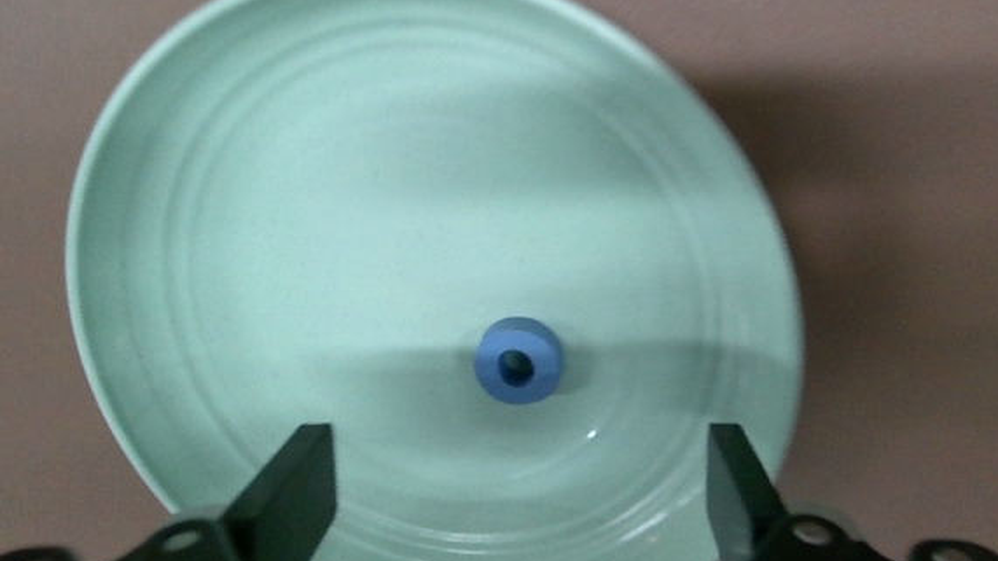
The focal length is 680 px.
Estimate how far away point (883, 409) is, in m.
0.19
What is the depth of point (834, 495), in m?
0.20
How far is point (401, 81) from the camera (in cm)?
17.9
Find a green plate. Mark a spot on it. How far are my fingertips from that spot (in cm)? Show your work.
Where the fingertips would meet: pixel (522, 441), depth ≈ 16.4 cm
Green plate: pixel (208, 214), depth ≈ 19.6 cm
Ahead = object depth − fingertip depth = 19.6 − 16.4 = 3.2 cm
Right of the fingertips ≈ -9.3 cm
Down from the fingertips ≈ -5.4 cm
Total distance = √(ahead² + right² + down²) = √(3.2² + (-9.3)² + (-5.4)²) = 11.2 cm
